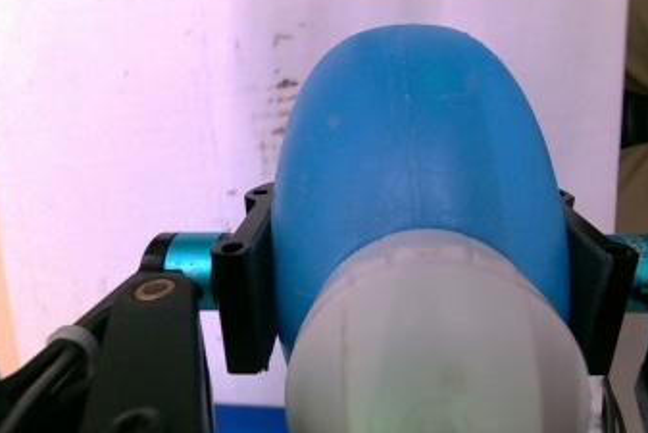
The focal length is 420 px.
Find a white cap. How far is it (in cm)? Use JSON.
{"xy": [437, 351], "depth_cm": 5.5}
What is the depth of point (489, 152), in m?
0.086
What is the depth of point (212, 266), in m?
0.081
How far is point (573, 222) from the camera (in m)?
0.094
